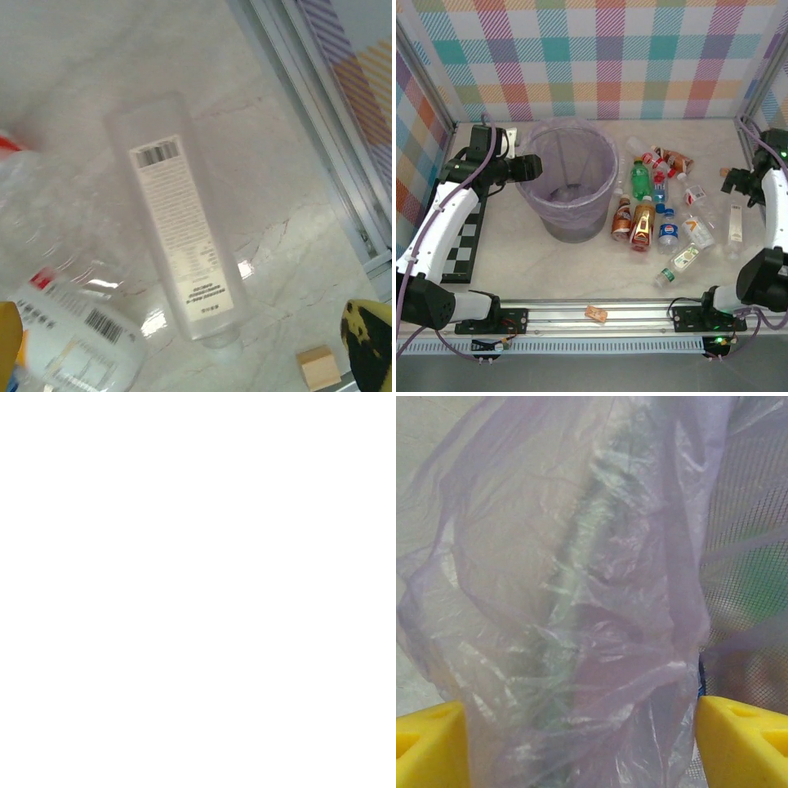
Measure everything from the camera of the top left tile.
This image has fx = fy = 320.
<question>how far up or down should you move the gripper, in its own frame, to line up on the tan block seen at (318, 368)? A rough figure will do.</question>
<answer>0.19 m down</answer>
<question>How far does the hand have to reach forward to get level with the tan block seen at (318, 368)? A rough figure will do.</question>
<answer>0.12 m</answer>
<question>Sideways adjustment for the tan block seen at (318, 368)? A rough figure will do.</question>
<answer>0.13 m to the right</answer>
